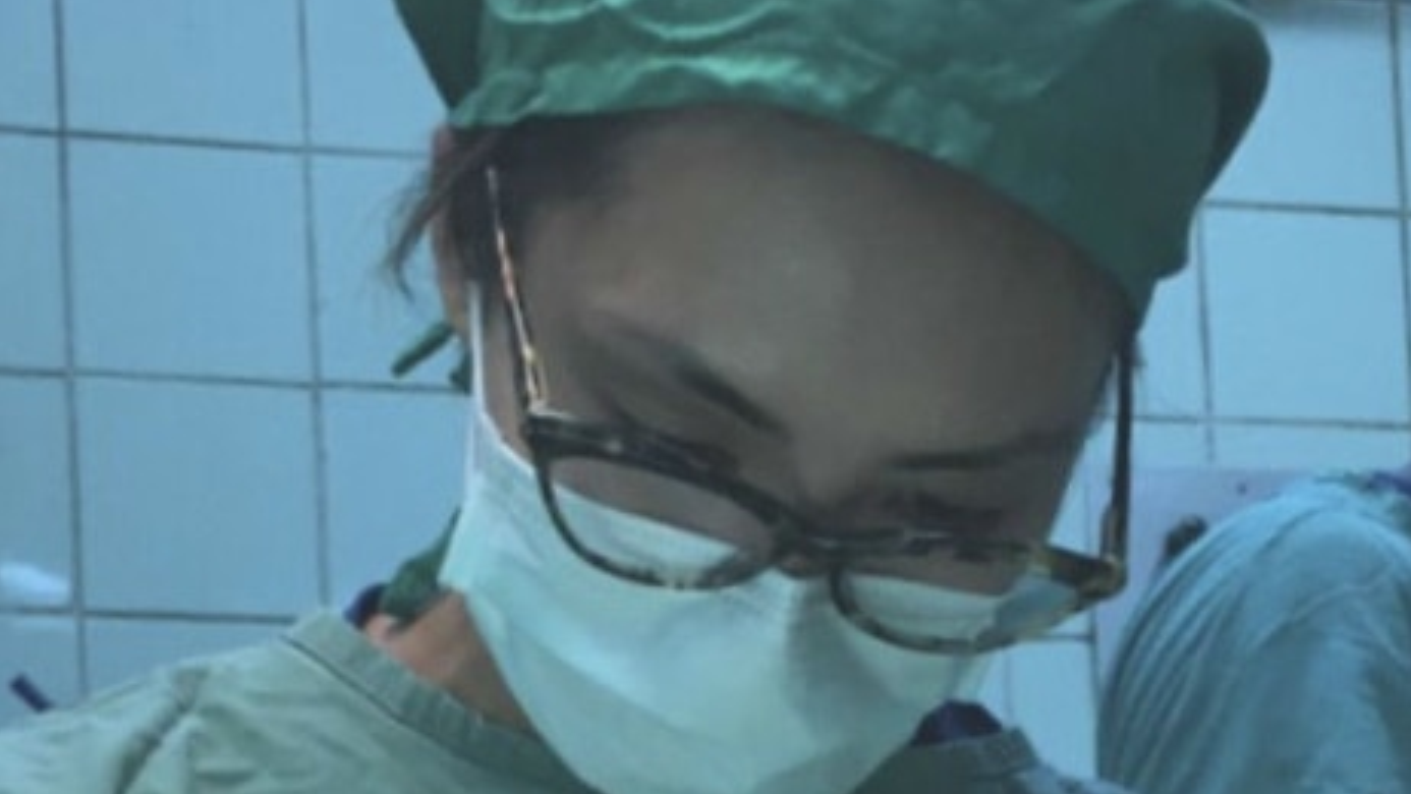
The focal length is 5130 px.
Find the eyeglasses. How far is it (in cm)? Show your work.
Position in the image: (762, 529)
Opposite edges: (523, 444), (1110, 597)
Apparent span = sqrt((1110 - 523)^2 + (597 - 444)^2) = 607 px
Actual span ≈ 14.7 cm
Distance from the camera = focal length * actual span / apparent span = 5130 * 14.7 / 607 = 124.2 cm
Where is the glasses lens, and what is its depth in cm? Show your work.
Position in the image: (960, 606)
Opposite edges: (850, 603), (1079, 606)
Apparent span = sqrt((1079 - 850)^2 + (606 - 603)^2) = 229 px
Actual span ≈ 5.6 cm
Distance from the camera = focal length * actual span / apparent span = 5130 * 5.6 / 229 = 125.4 cm
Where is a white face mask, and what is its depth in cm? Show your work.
Position in the image: (685, 661)
Opposite edges: (447, 557), (893, 752)
Apparent span = sqrt((893 - 447)^2 + (752 - 557)^2) = 487 px
Actual span ≈ 11.9 cm
Distance from the camera = focal length * actual span / apparent span = 5130 * 11.9 / 487 = 125.4 cm
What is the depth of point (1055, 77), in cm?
122.4
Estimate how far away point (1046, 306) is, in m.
1.250
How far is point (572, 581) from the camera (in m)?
1.250
